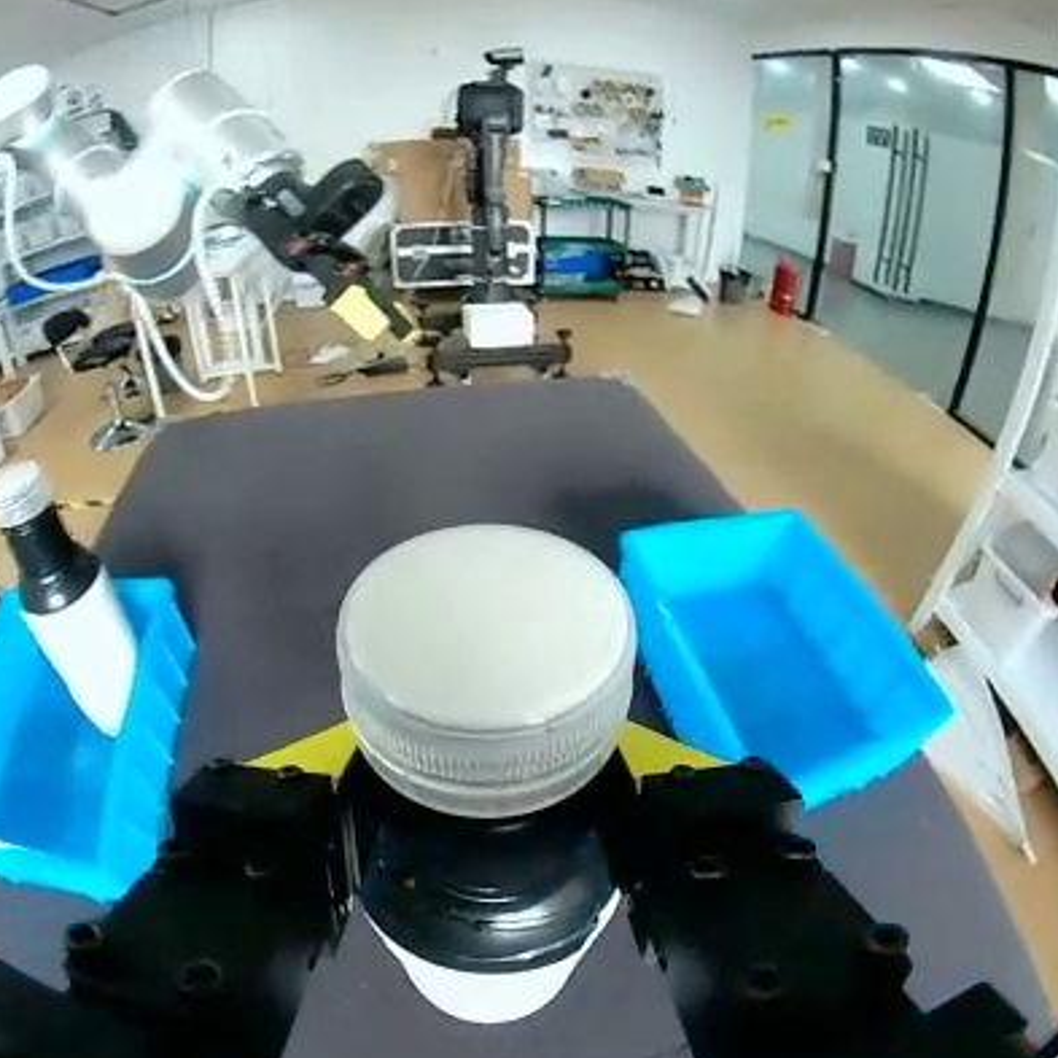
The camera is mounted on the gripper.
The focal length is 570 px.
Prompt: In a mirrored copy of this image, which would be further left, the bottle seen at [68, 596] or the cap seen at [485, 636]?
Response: the cap

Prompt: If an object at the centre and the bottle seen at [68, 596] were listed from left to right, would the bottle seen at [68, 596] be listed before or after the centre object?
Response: before

